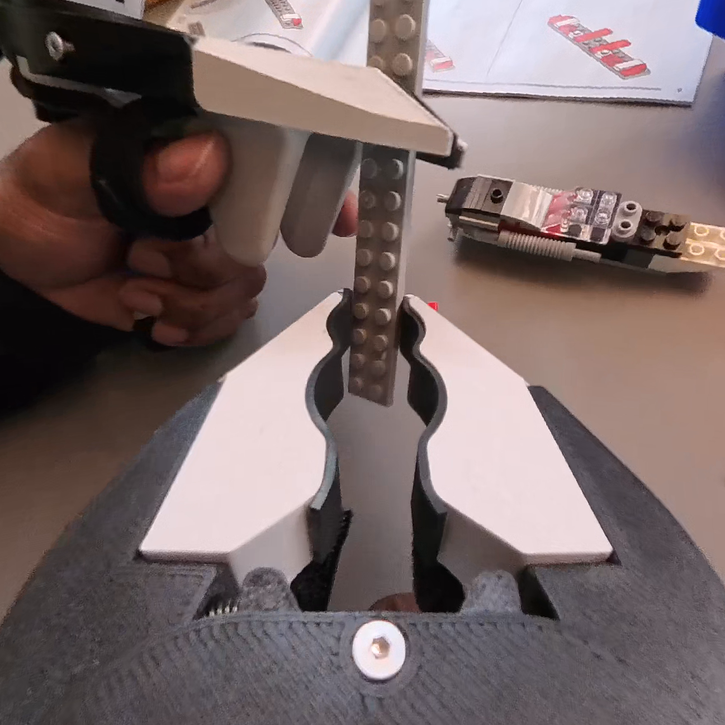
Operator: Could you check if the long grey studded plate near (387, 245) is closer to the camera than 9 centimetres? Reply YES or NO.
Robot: NO
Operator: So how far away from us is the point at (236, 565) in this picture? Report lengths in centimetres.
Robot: Maybe 6.5 centimetres.
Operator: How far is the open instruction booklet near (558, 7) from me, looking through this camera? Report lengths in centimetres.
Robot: Close to 22.6 centimetres.
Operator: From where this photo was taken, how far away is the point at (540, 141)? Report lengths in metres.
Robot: It's 0.203 metres away.
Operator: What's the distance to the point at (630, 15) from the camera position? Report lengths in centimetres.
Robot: Its depth is about 20.9 centimetres.
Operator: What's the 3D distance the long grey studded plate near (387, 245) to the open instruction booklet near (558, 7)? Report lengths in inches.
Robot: About 8.3 inches, straight-line.
